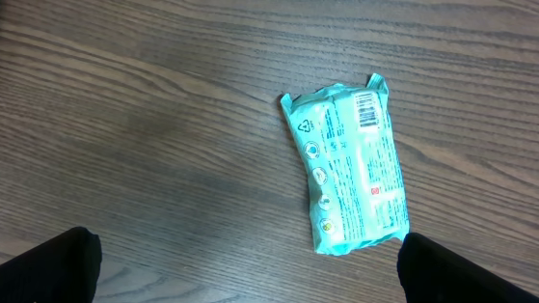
1. Figure out whether the teal packet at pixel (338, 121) lies left or right of the hand.
(a) left
(b) right
(b) right
2. What distance is the barcode label at pixel (364, 99) from the robot's fingertips?
(a) 16.6 cm
(b) 10.7 cm
(c) 25.7 cm
(d) 6.9 cm
(a) 16.6 cm
3. What is the depth gap between the gripper fingertips and the teal packet, along the approach direction only?
(a) 6.4 cm
(b) 13.5 cm
(c) 3.0 cm
(d) 28.5 cm
(b) 13.5 cm
